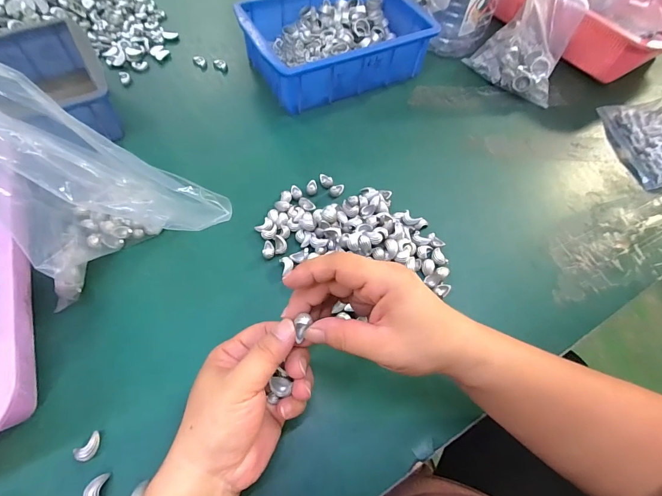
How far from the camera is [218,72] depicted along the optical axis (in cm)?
49.8

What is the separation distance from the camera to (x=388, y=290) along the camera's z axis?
0.219 meters

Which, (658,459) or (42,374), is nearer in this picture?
(658,459)

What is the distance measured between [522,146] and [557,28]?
6.96 inches

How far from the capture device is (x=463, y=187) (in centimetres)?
43.5

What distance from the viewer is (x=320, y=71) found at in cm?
42.6

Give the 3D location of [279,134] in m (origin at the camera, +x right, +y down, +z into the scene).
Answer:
(-0.070, -0.151, 0.449)

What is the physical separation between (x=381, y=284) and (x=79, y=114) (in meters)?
0.387

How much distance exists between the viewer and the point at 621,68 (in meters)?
0.505

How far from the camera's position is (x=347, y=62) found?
43.7cm

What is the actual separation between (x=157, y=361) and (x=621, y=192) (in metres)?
0.550

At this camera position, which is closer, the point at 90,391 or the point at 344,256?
the point at 344,256

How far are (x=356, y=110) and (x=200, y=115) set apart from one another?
21.4cm

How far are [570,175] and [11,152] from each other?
55.0 cm

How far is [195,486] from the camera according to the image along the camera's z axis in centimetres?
19.8

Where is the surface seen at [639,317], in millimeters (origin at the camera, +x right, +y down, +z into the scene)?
(984, 219, 1177)

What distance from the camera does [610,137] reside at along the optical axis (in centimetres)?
48.4

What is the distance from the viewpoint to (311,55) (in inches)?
18.70

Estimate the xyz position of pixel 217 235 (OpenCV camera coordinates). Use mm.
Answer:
(-125, -14, 370)

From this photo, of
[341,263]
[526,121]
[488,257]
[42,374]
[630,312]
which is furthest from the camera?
[630,312]

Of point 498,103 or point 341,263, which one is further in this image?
point 498,103

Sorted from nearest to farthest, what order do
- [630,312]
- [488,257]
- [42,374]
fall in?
[42,374]
[488,257]
[630,312]

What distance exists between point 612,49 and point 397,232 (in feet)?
1.389
